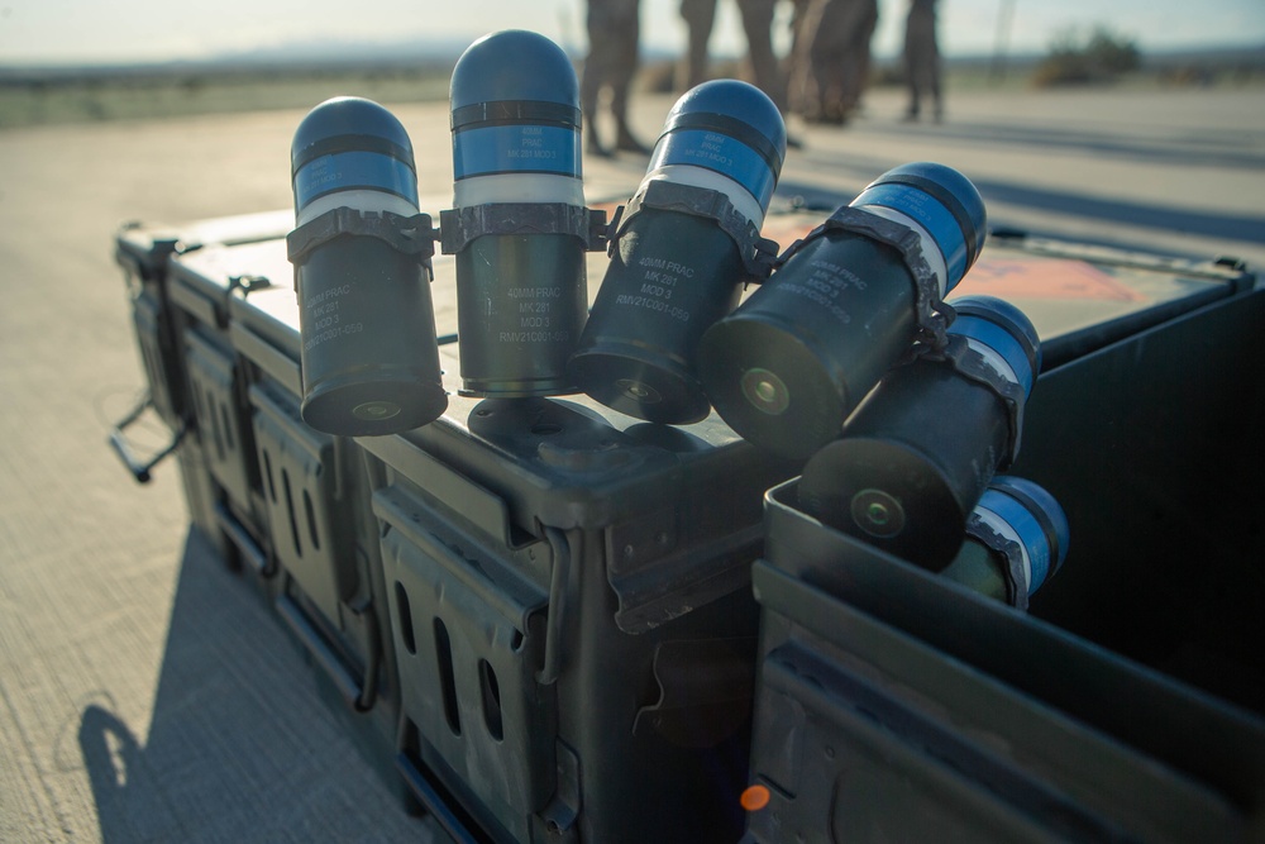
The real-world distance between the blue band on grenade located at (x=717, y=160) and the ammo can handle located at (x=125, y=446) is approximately 482 mm.
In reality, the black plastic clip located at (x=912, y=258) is 47 mm wide.
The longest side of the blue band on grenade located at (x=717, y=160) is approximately 40 mm.
